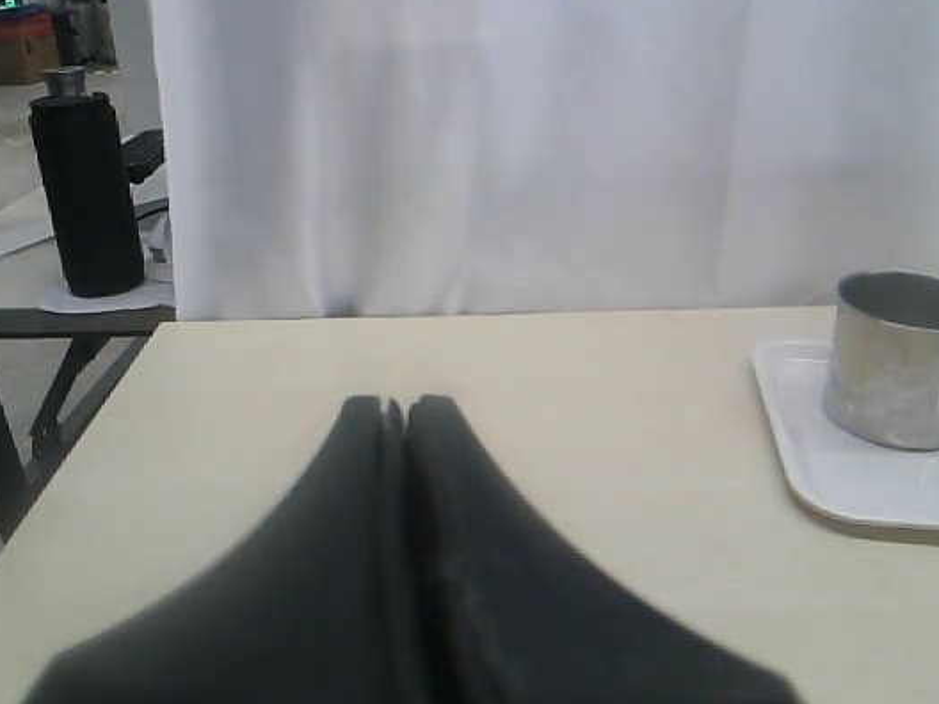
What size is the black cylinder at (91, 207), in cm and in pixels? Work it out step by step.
True size: about 17.7 cm
Edge pixels: (68, 97), (110, 294)
Size in pixels = sqrt((110 - 68)^2 + (294 - 97)^2) = 201 px
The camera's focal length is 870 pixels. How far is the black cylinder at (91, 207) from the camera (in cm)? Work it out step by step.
Depth = focal length * true size / size in pixels = 870 * 17.7 / 201 = 76.6 cm
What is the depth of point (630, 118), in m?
0.642
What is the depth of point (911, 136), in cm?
64.7
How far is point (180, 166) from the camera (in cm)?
66.9
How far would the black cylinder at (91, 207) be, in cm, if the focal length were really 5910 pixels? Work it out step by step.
Depth = focal length * true size / size in pixels = 5910 * 17.7 / 201 = 520.4 cm
